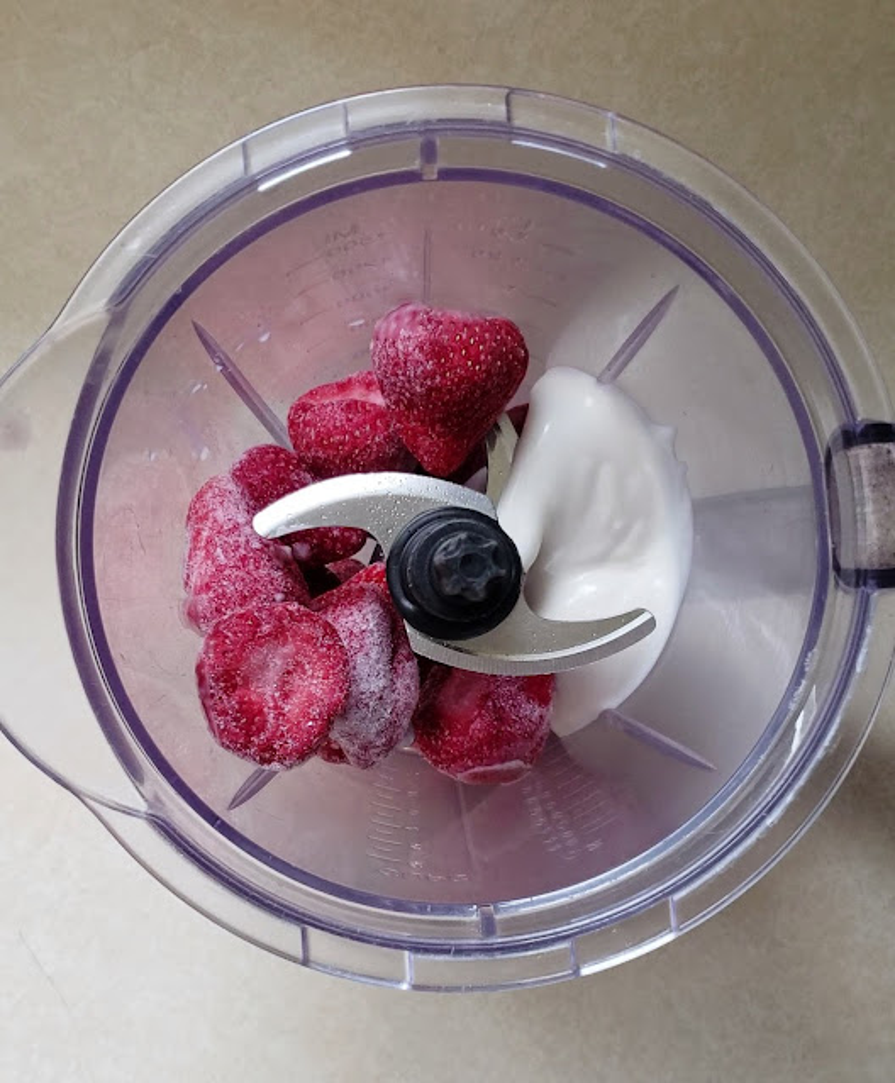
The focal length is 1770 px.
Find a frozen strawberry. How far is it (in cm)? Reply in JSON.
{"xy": [372, 673], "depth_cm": 38.2}
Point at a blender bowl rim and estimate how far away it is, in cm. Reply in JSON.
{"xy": [161, 319], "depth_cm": 38.6}
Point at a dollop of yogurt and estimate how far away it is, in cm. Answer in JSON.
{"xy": [599, 527], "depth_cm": 41.0}
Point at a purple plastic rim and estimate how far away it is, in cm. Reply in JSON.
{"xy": [99, 431], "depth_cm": 38.3}
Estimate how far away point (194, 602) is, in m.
0.391
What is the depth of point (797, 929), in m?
0.446
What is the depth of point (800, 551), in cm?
39.6
